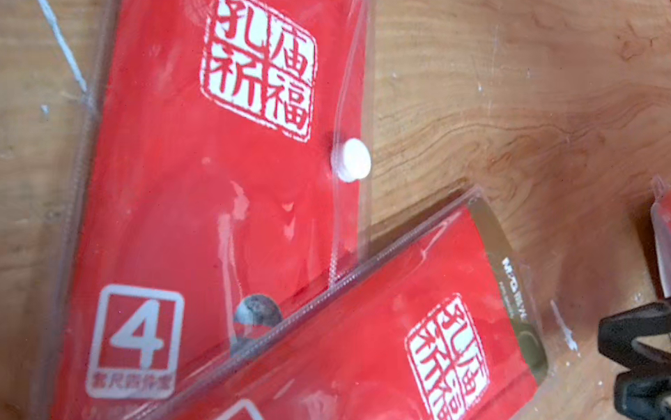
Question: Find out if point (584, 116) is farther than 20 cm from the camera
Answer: Yes.

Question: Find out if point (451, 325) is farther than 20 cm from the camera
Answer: No.

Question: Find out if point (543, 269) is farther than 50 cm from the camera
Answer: No.

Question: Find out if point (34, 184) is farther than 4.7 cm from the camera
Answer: Yes.

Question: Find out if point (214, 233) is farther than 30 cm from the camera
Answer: No.

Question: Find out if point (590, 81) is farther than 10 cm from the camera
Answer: Yes.

